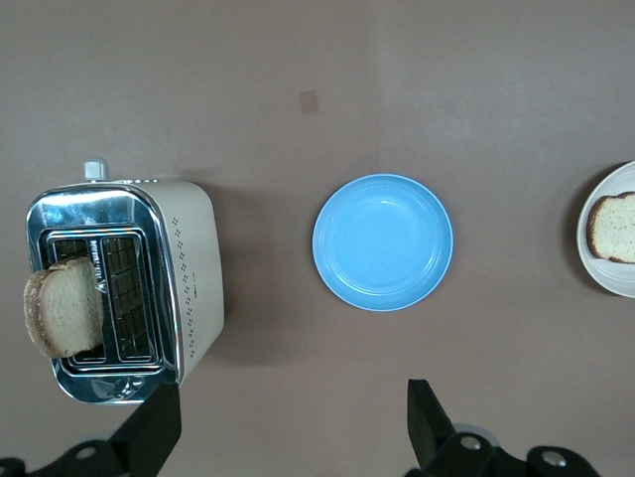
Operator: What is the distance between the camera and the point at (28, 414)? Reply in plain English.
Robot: Relative to the camera, the point at (28, 414) sits at a depth of 646 mm.
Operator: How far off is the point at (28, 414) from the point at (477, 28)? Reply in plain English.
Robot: Going straight from the point at (477, 28) to the point at (28, 414) covers 923 mm.
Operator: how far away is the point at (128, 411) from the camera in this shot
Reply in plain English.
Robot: Looking through the camera, the point at (128, 411) is about 636 mm away.
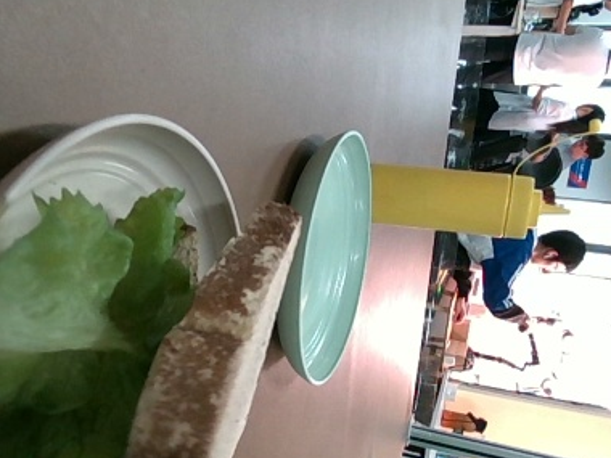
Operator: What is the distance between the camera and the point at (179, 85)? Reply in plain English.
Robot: Relative to the camera, the point at (179, 85) sits at a depth of 283 mm.
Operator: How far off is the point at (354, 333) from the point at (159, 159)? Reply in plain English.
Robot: Going straight from the point at (159, 159) to the point at (354, 333) covers 520 mm.
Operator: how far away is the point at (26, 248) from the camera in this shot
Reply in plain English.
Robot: Looking through the camera, the point at (26, 248) is about 147 mm away.
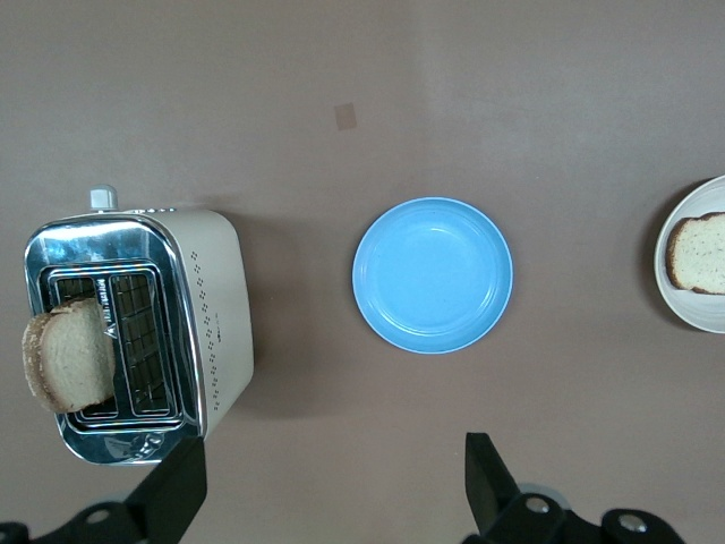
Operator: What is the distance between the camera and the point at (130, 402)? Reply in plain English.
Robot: Relative to the camera, the point at (130, 402) sits at a depth of 424 mm.
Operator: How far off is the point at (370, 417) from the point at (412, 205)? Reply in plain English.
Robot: Going straight from the point at (412, 205) to the point at (370, 417) covers 294 mm.
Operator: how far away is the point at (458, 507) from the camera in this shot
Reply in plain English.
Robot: Looking through the camera, the point at (458, 507) is about 623 mm away.
